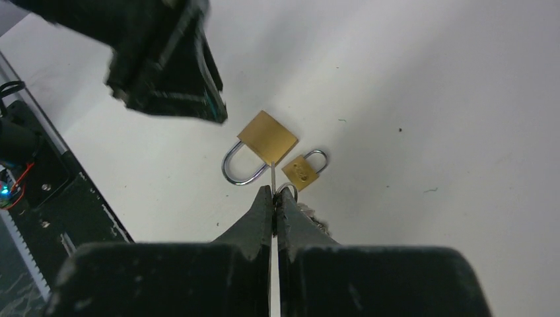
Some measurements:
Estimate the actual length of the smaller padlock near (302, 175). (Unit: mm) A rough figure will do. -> 58 millimeters.
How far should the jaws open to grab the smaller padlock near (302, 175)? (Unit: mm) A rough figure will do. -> 36 millimeters.
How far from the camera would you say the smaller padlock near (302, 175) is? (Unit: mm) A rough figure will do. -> 356 millimeters.
